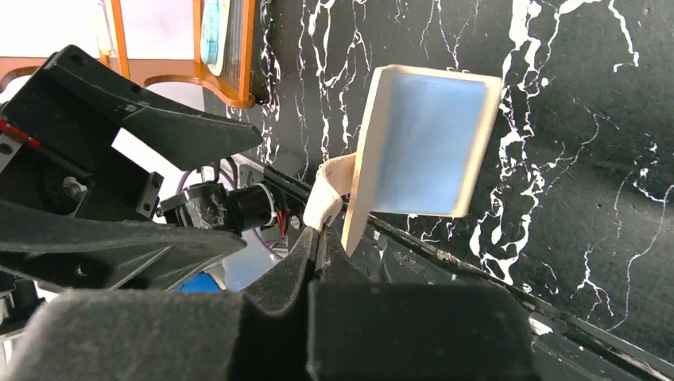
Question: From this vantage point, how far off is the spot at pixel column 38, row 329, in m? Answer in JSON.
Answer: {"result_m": 0.031}

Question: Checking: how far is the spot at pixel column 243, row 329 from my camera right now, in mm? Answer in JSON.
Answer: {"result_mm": 38}

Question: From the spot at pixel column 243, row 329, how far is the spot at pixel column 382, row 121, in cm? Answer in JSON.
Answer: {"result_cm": 12.3}

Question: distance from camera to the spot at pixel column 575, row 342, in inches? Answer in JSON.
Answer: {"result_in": 9.1}

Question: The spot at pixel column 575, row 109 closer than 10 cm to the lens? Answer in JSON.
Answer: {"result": false}

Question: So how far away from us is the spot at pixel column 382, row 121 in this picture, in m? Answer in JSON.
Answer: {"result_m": 0.149}

